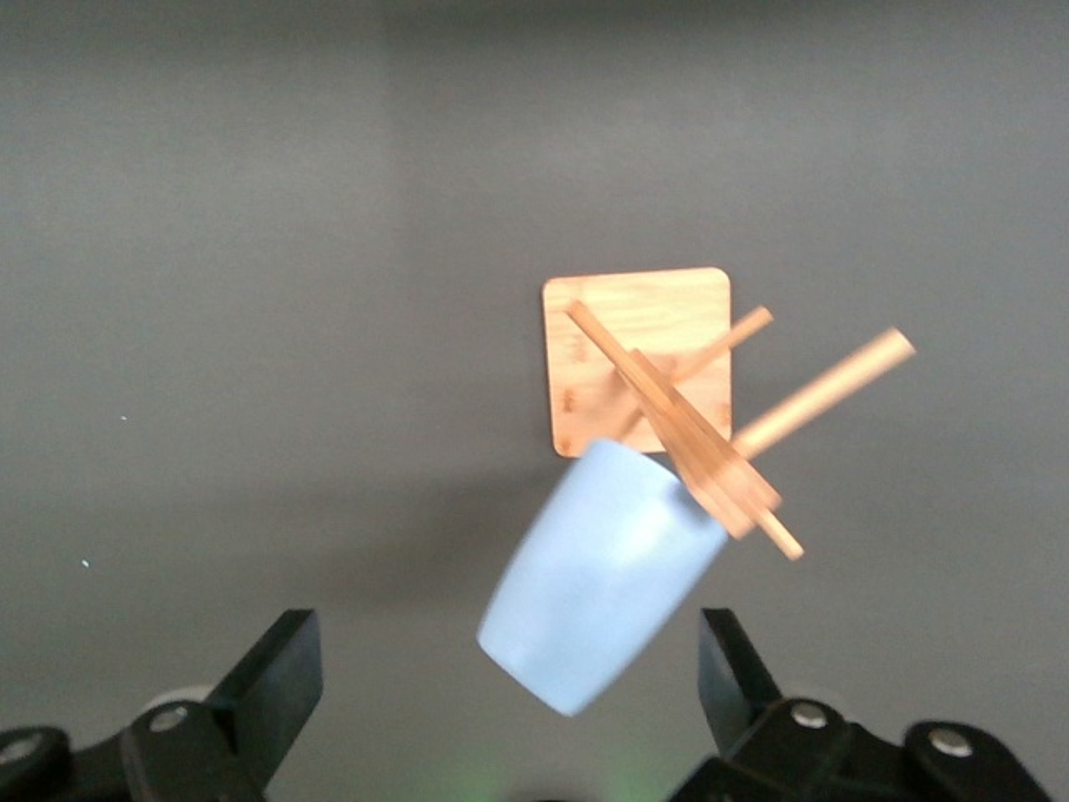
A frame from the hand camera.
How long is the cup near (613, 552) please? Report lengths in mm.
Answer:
107 millimeters
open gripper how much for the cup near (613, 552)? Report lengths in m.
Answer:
0.071 meters
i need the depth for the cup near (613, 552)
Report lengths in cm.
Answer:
26.7 centimeters
